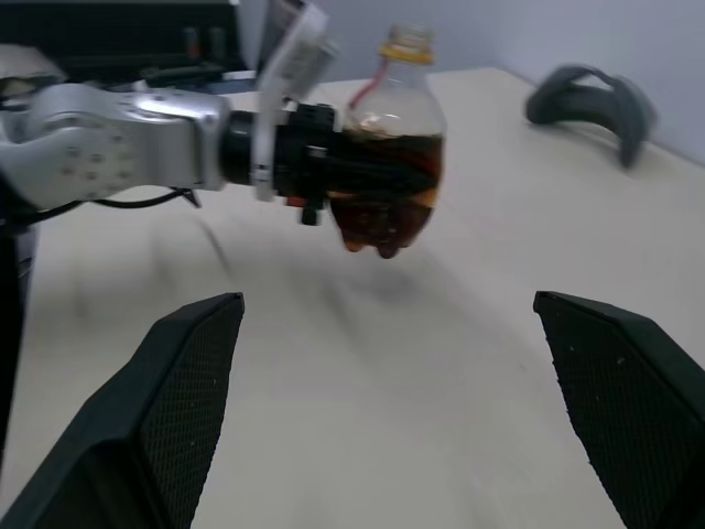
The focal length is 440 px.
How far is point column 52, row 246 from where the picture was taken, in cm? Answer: about 38.2 cm
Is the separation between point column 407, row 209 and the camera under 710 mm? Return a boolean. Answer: true
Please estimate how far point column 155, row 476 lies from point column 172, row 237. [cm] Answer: about 37.0 cm
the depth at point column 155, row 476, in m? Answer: about 0.061 m
